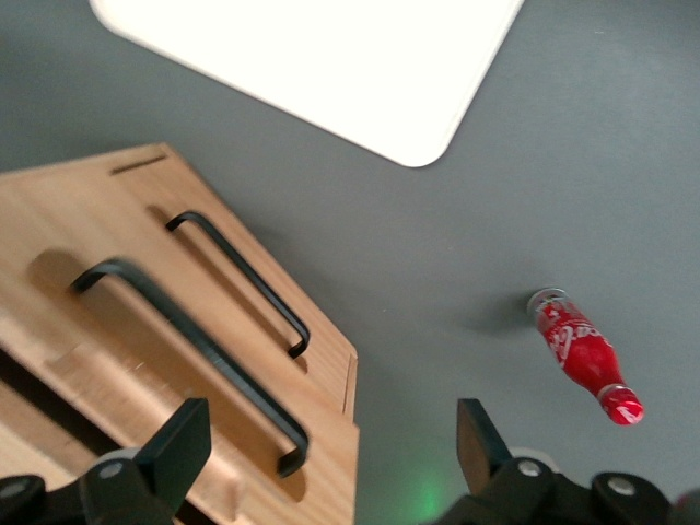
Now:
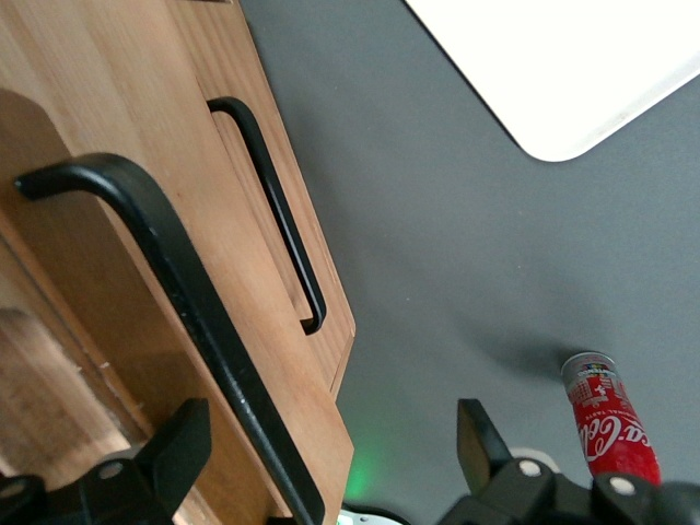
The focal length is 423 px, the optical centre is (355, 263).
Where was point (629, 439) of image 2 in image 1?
[580, 336]
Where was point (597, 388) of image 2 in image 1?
[551, 313]
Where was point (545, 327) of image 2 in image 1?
[495, 286]
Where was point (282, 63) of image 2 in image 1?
[220, 180]
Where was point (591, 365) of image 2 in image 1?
[543, 299]
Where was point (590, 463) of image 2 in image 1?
[564, 369]
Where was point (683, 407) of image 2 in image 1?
[636, 303]
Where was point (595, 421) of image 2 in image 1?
[555, 336]
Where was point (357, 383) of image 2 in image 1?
[380, 399]
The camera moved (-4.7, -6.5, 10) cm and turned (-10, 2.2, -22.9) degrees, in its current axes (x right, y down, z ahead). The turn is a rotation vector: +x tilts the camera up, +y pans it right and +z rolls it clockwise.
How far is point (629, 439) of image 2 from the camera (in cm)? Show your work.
Same point in image 1: (580, 336)
Lens distortion: small
Corrected for the turn = (580, 336) rotated by (10, -2.2, 22.9) degrees = (524, 337)
Parallax in x = 524 - 629 = -105 px
Pixels from centre = 524 - 355 = 169 px
Depth = (focal length * move right - pixels from centre * move ahead) / parallax = (423 * (-4.7) - 169 * 10) / (-105) = (-1988.1 - 1690) / (-105) = -3678.1 / (-105) = 35.0 cm
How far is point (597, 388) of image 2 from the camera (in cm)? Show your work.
Same point in image 1: (551, 313)
Lens distortion: small
Corrected for the turn = (551, 313) rotated by (10, -2.2, 22.9) degrees = (509, 307)
Parallax in x = 509 - 597 = -88 px
Pixels from centre = 509 - 355 = 154 px
Depth = (focal length * move right - pixels from centre * move ahead) / parallax = (423 * (-4.7) - 154 * 10) / (-88) = (-1988.1 - 1540) / (-88) = -3528.1 / (-88) = 40.1 cm
